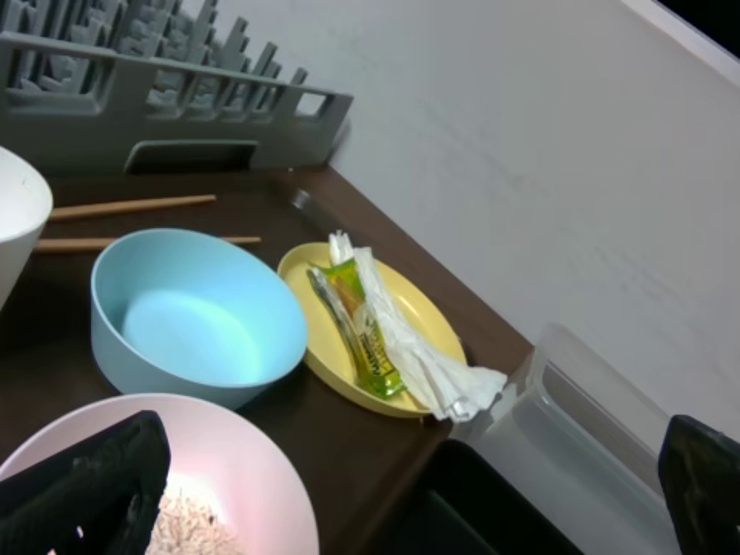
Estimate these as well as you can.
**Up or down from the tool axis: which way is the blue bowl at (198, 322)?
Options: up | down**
down

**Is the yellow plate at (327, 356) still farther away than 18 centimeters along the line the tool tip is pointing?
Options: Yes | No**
Yes

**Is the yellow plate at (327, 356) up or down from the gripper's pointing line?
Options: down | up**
down

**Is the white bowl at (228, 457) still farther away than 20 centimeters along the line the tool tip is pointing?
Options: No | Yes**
No

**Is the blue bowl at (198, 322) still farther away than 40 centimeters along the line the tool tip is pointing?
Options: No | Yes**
No

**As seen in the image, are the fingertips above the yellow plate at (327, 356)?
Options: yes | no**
no

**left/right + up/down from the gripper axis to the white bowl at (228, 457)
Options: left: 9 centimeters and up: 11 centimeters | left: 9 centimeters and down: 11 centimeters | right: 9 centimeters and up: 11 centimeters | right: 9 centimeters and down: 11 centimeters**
left: 9 centimeters and down: 11 centimeters

